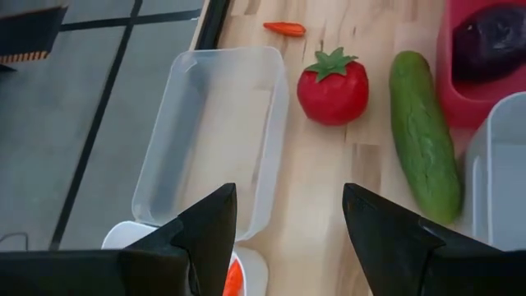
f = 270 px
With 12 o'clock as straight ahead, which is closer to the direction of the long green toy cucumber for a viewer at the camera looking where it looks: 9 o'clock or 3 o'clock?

3 o'clock

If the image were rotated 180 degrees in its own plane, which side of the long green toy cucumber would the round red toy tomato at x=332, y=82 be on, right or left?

right

